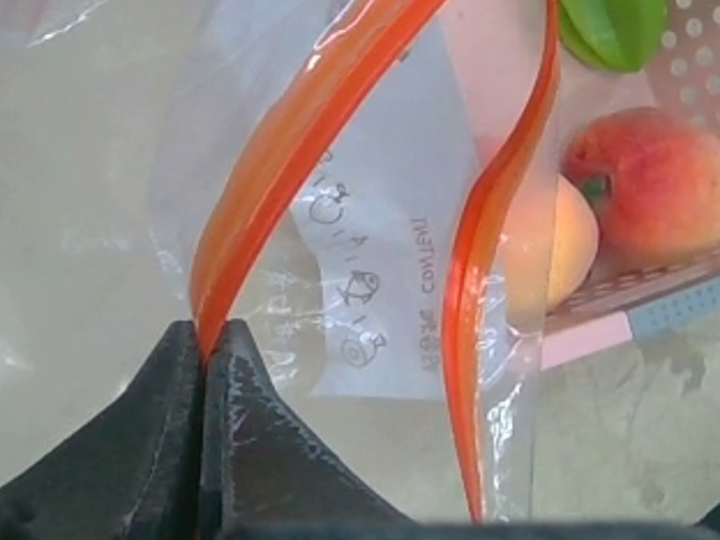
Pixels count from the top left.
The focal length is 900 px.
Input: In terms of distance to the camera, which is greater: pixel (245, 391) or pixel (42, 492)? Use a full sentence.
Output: Between pixel (245, 391) and pixel (42, 492), the object deeper in the scene is pixel (245, 391).
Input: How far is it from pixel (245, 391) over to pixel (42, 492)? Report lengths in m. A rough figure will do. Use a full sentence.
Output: Measured point to point, pixel (245, 391) and pixel (42, 492) are 0.04 meters apart.
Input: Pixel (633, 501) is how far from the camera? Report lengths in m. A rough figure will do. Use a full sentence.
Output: Measured from the camera, pixel (633, 501) is 0.44 meters away.
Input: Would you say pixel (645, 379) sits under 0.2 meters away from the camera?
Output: No
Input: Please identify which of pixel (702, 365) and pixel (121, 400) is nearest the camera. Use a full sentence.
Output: Checking pixel (702, 365) against pixel (121, 400), the one with less depth is pixel (121, 400).
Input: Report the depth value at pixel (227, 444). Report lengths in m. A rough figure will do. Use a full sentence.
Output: From the viewpoint of this photo, pixel (227, 444) is 0.10 meters away.
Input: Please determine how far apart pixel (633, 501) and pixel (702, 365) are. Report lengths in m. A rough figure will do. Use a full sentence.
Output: From pixel (633, 501) to pixel (702, 365) it is 0.08 meters.
